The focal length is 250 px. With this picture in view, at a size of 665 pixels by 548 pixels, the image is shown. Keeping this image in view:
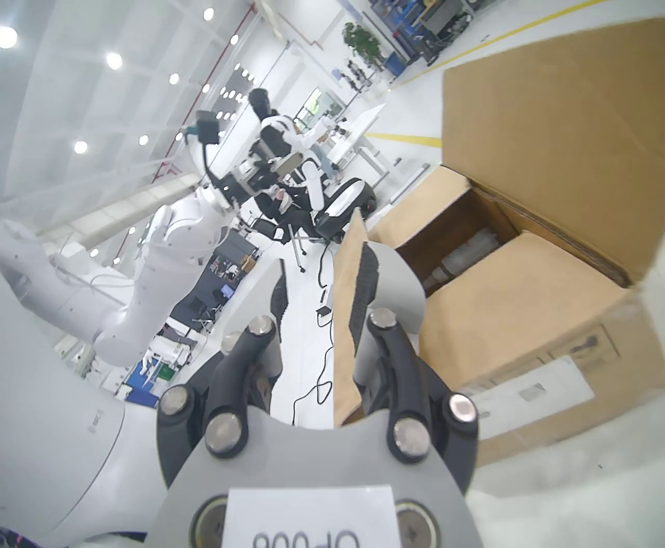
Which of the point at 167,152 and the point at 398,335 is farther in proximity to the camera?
the point at 167,152

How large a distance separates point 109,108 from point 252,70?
325.2cm

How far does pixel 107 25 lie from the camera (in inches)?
125.87

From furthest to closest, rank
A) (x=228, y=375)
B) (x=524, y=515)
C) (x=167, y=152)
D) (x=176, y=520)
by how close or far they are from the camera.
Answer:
(x=167, y=152), (x=524, y=515), (x=228, y=375), (x=176, y=520)

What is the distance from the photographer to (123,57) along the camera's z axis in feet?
12.47

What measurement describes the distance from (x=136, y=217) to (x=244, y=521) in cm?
753.3

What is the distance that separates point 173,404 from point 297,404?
5.765ft

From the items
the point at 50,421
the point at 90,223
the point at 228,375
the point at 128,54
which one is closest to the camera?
the point at 228,375

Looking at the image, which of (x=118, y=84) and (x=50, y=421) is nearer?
(x=50, y=421)

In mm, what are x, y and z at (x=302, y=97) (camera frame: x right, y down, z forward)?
(-423, -4103, 5895)

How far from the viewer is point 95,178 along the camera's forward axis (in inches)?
197.63

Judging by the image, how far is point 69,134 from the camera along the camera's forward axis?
3.94 meters

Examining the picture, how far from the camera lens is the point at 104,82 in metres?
3.85

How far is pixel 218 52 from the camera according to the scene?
5.46 meters

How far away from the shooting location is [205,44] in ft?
16.60

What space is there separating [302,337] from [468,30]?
496.4 cm

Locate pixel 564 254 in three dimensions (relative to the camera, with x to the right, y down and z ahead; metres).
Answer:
(0.161, -0.008, 0.151)

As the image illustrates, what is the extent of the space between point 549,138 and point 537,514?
0.30 m

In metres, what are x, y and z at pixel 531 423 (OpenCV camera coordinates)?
(0.169, 0.125, 0.182)

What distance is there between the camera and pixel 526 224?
0.21 meters

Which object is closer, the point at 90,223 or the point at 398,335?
the point at 398,335

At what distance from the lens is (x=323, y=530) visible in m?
0.04

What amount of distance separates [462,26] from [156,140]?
6.71 m
